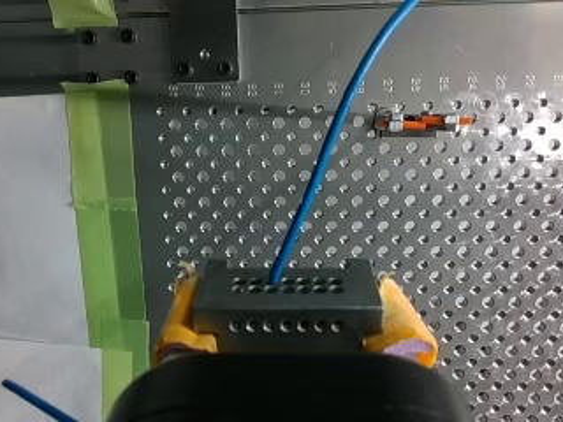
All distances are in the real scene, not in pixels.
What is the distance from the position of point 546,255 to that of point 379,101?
17.4 cm

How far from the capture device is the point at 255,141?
15.95 inches

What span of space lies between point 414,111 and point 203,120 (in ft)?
0.518

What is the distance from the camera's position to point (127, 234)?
1.396 ft

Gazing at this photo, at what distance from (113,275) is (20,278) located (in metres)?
0.081

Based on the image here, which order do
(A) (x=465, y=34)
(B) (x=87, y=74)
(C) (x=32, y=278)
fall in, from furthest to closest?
(C) (x=32, y=278), (B) (x=87, y=74), (A) (x=465, y=34)

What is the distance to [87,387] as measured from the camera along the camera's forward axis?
452 millimetres

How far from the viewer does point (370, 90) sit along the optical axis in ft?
1.288

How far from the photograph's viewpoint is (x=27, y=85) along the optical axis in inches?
16.37

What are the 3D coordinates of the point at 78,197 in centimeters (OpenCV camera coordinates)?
(-16.2, -1.0, 42.3)

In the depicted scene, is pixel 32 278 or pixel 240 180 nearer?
pixel 240 180

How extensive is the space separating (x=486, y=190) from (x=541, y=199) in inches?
1.58

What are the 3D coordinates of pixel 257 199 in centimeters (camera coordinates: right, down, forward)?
(-1.9, -0.9, 41.3)

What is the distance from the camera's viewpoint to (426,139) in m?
0.395

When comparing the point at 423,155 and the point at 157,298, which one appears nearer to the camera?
the point at 423,155

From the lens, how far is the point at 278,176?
0.409m

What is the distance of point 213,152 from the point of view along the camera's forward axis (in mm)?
409
